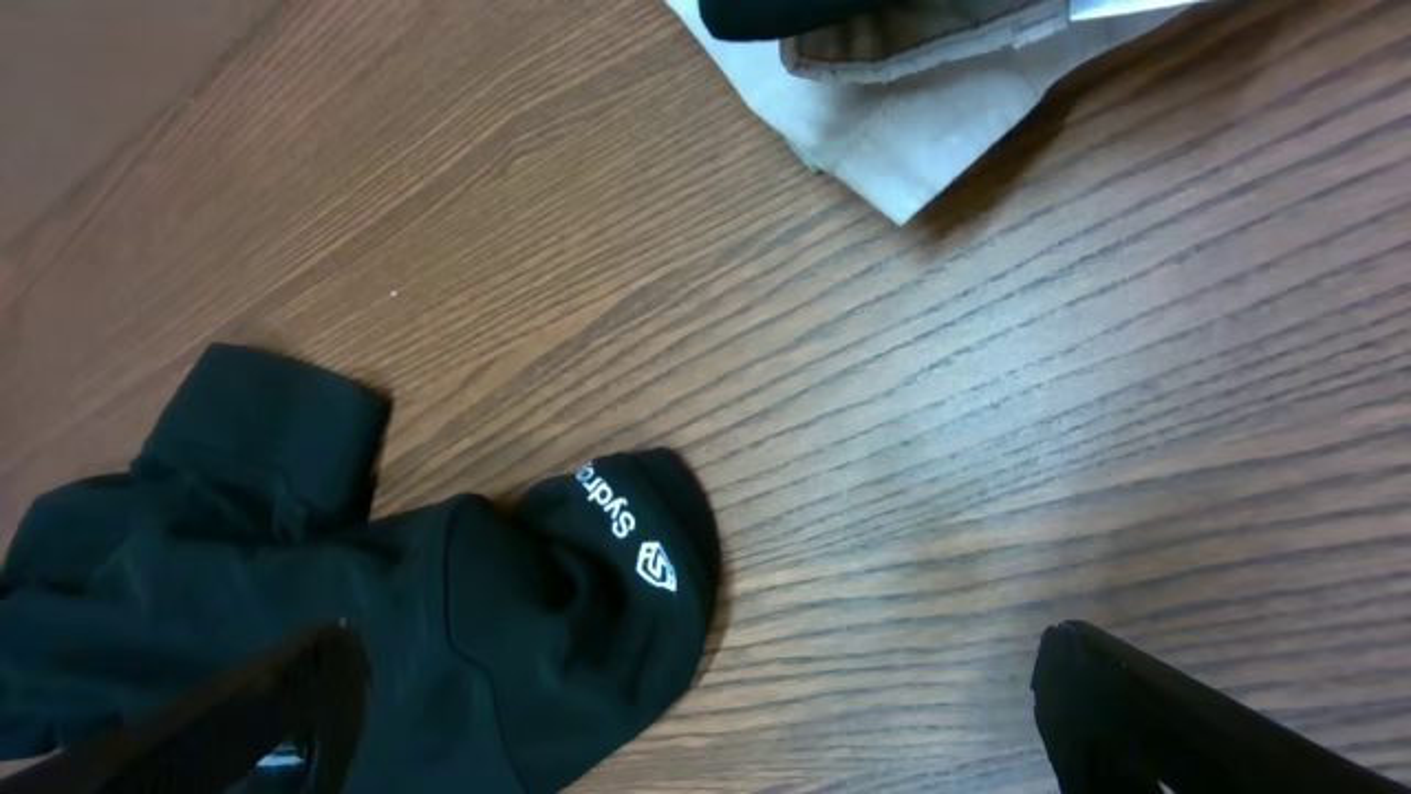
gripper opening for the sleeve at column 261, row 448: 0.089 meters
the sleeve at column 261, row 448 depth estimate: 0.355 meters
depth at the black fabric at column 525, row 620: 0.256 meters
